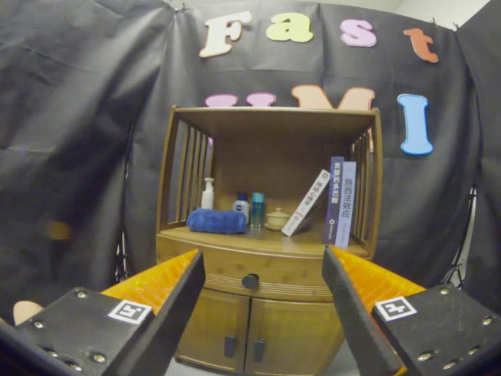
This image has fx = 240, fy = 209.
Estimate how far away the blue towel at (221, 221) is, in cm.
68.7
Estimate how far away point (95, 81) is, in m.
0.682
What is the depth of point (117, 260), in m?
0.776
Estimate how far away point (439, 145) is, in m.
0.850
